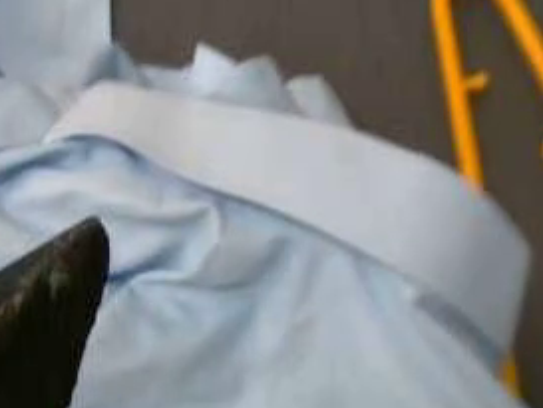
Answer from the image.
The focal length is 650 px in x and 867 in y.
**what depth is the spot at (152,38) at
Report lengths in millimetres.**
Roughly 404 mm

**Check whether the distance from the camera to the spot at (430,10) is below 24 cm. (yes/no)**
No

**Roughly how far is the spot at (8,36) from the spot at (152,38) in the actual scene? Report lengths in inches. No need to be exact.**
Roughly 3 in

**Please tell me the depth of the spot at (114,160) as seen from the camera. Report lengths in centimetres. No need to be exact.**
Roughly 28 cm

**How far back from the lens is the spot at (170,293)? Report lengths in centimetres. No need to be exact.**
Roughly 26 cm

